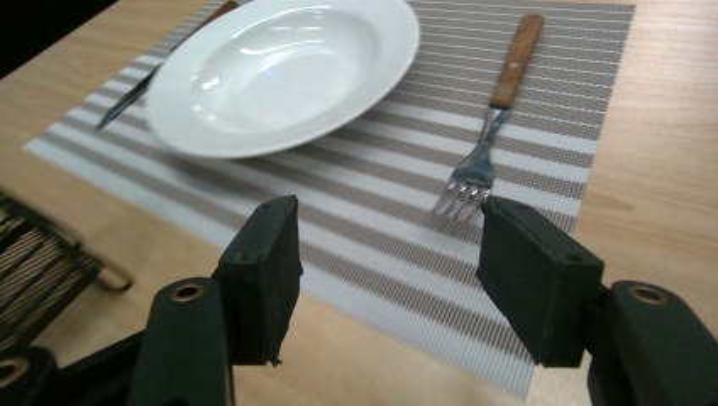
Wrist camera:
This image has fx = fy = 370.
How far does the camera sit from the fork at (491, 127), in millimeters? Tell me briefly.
Along the camera's viewing axis, the fork at (491, 127) is 235 millimeters out.
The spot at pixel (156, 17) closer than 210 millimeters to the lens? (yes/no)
No
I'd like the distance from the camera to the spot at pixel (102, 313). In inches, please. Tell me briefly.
The spot at pixel (102, 313) has a depth from the camera of 8.5 inches.
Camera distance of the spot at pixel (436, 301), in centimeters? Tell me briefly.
The spot at pixel (436, 301) has a depth from the camera of 17.8 centimeters.
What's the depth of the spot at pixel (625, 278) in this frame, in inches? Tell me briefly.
Measured from the camera, the spot at pixel (625, 278) is 6.5 inches away.
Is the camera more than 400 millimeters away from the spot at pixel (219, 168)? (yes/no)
No
